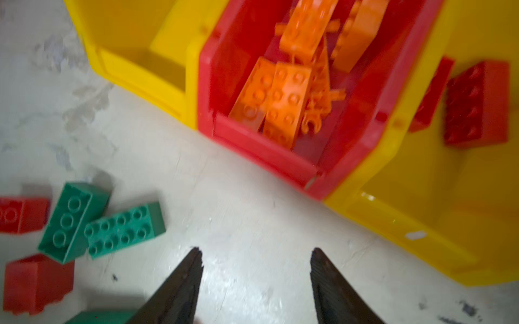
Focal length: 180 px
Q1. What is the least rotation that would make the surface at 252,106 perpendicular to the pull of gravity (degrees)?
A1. 8°

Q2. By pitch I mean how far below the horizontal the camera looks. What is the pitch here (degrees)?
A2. 84°

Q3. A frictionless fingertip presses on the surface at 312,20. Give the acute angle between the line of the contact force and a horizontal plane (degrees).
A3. 83°

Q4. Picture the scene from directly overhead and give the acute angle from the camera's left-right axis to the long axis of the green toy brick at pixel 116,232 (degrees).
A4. 17°

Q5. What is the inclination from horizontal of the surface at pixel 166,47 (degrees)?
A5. 1°

